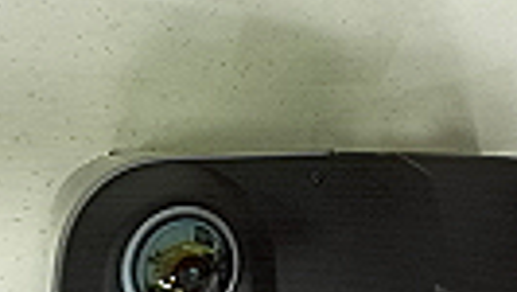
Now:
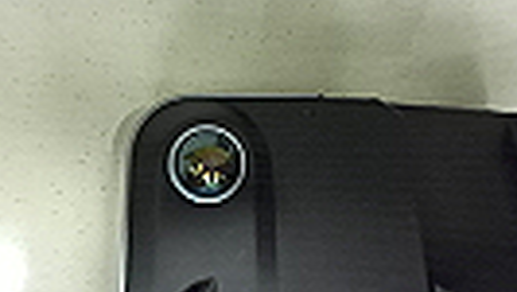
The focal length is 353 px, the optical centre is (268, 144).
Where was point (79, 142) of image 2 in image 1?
[16, 195]
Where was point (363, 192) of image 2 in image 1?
[392, 283]
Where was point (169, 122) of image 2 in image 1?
[128, 199]
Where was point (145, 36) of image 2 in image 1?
[105, 67]
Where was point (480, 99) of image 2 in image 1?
[468, 135]
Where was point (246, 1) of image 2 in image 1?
[224, 29]
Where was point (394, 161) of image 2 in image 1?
[426, 237]
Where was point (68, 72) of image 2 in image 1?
[4, 108]
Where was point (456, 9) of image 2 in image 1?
[441, 42]
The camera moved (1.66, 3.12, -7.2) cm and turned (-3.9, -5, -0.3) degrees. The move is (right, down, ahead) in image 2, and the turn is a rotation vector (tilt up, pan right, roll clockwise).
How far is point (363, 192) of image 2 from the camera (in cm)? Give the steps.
Same point in image 1: (392, 283)
Lens distortion: small
Without the rotation = (392, 283) rotated by (3.9, 5, 0.3) degrees = (424, 261)
Shift in y = 261 - 192 = 69 px
Pixels from centre = 261 - 144 = 117 px
Depth = (focal length · move down - pixels from centre · move ahead) / shift = (353 · 3.12 - 117 · (-7.2)) / 69 = (1101.36 - (-842.4)) / 69 = 1943.76 / 69 = 28.2 cm
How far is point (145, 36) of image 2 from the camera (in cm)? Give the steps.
Same point in image 1: (105, 67)
Lens distortion: small
Without the rotation = (105, 67) rotated by (3.9, 5, 0.3) degrees = (139, 44)
Shift in y = 44 - 36 = 8 px, too small to triangulate
Depth ≈ 53.5 cm
